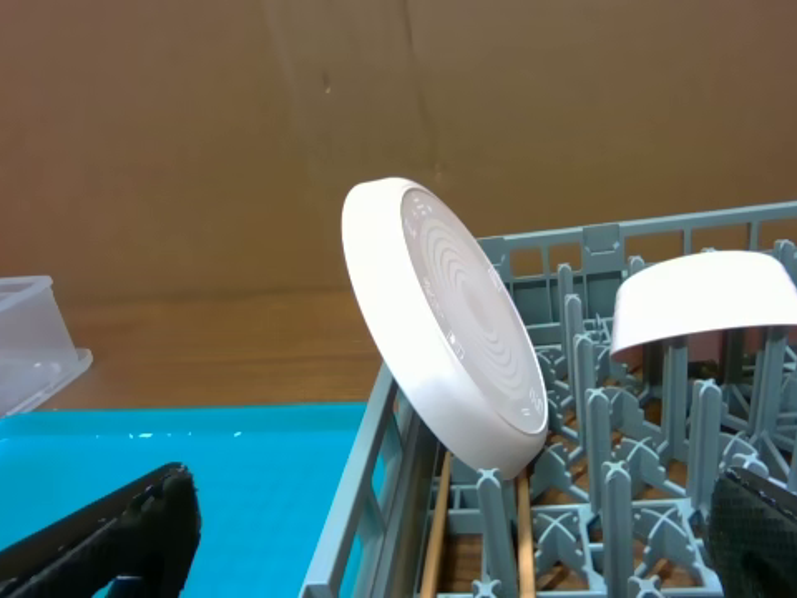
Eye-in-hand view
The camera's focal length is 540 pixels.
Compute the depth of the plate near (449, 324) in camera coordinates. about 0.251 meters
How far across, left or right, is the plate near (449, 324) from the jaws? left 0.002 meters
